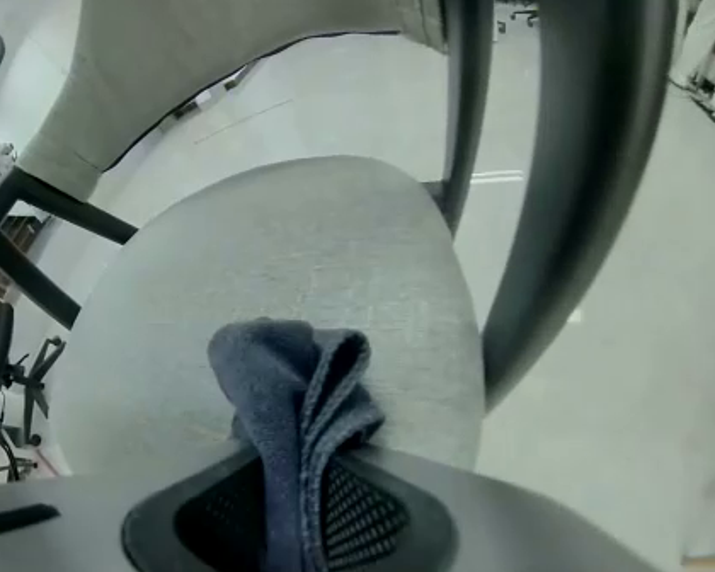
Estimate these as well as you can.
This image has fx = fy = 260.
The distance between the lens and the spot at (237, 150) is 1.36 m.
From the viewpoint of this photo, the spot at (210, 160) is 1.40 m away.
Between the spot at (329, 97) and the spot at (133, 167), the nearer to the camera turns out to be the spot at (329, 97).
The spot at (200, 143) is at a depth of 1.64 m.
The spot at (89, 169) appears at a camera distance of 0.22 m.
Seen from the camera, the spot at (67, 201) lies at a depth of 0.20 m.
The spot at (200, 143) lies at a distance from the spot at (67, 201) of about 1.93 m.
